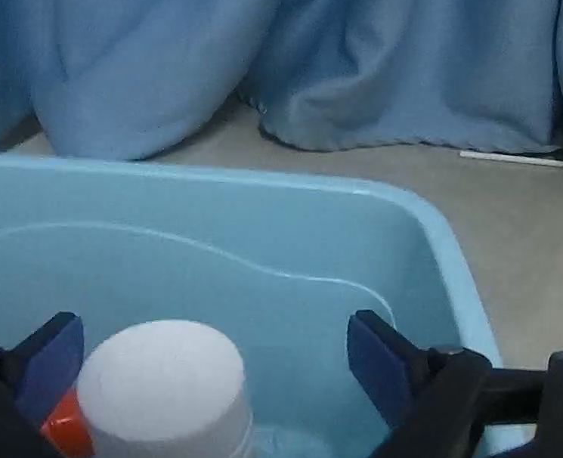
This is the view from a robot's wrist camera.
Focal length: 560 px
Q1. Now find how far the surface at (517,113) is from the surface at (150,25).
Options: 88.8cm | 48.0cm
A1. 48.0cm

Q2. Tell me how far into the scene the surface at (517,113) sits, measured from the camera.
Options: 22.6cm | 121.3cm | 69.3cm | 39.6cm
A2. 69.3cm

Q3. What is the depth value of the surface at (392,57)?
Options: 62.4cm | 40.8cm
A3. 62.4cm

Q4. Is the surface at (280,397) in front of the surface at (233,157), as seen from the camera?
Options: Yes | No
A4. Yes

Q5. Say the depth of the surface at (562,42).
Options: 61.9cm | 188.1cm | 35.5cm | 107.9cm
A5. 61.9cm

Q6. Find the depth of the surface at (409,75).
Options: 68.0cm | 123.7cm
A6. 68.0cm

